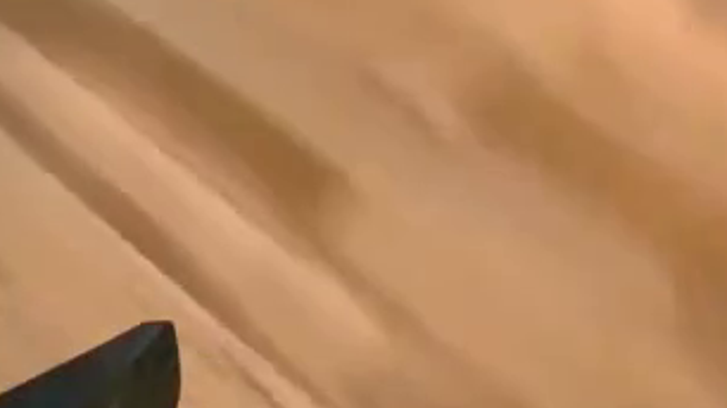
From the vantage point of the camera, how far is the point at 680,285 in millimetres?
290

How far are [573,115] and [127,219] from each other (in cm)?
21.3

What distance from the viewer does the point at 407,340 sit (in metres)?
0.319

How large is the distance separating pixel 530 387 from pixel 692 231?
0.288 feet

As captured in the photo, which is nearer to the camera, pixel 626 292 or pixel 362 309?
pixel 626 292

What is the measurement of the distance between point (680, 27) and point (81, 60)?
0.292m

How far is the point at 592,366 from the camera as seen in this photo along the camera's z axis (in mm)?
294

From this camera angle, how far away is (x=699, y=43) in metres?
0.309

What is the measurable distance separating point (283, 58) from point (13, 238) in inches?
6.48

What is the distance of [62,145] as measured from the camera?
398 mm

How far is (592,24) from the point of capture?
0.325 metres

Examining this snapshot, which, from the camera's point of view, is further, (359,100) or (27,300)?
(27,300)

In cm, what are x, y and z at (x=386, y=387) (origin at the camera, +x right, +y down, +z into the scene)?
(1.0, 7.6, 31.7)

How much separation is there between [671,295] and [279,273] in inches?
6.48

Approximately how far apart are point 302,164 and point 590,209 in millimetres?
129

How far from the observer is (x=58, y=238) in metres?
0.385

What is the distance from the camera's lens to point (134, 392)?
0.093 metres

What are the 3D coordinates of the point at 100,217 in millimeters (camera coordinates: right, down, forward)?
(-127, 7, 381)

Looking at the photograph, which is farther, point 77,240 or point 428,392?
point 77,240

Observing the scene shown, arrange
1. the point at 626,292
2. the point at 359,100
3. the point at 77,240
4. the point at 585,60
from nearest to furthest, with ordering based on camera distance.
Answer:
the point at 626,292, the point at 585,60, the point at 359,100, the point at 77,240

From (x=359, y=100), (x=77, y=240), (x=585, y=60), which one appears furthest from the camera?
(x=77, y=240)

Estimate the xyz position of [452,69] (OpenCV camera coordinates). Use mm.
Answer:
(40, -59, 341)

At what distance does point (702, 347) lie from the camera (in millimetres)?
283
